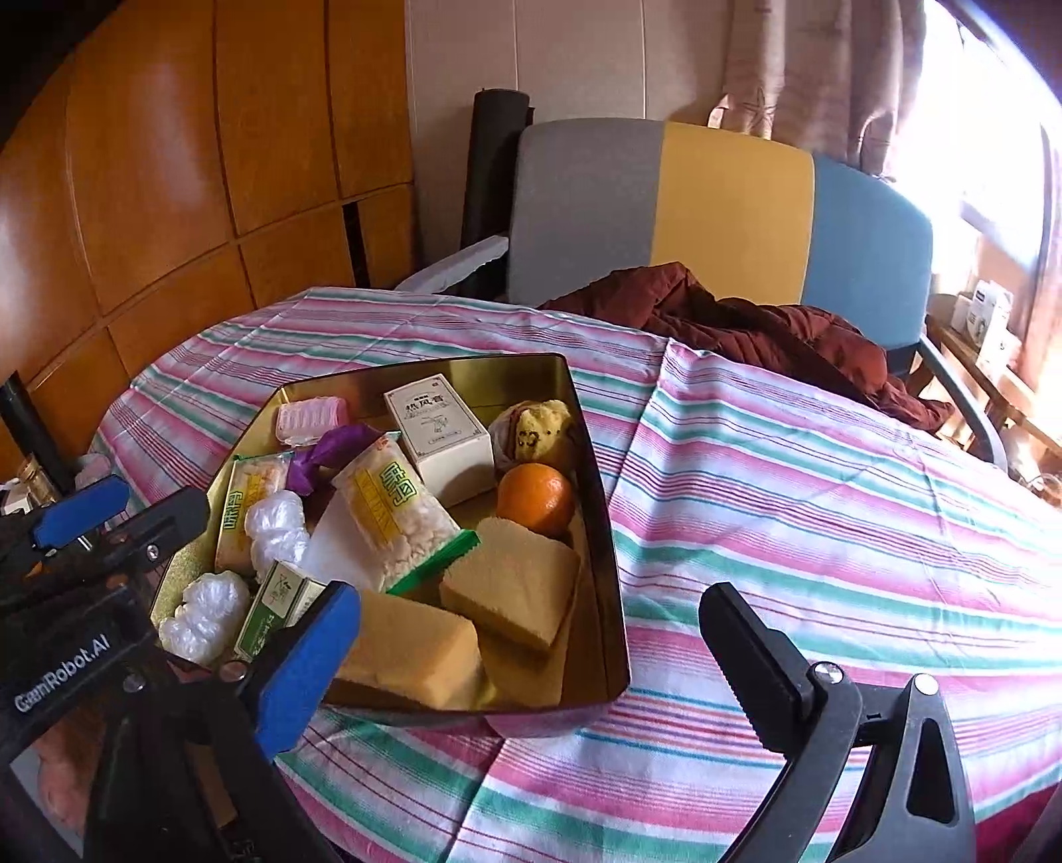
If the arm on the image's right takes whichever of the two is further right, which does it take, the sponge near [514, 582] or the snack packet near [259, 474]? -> the sponge
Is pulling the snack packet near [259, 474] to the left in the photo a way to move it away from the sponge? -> yes
